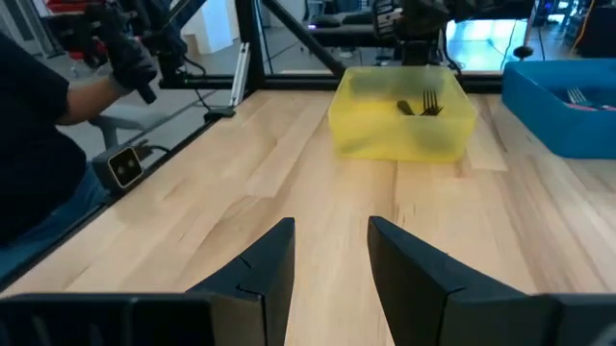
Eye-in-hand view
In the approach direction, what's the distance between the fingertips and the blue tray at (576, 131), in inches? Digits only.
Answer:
10.7
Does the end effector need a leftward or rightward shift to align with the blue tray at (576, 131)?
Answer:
right
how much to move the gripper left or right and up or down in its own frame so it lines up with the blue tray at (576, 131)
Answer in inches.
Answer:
right by 12.4; down by 1.0
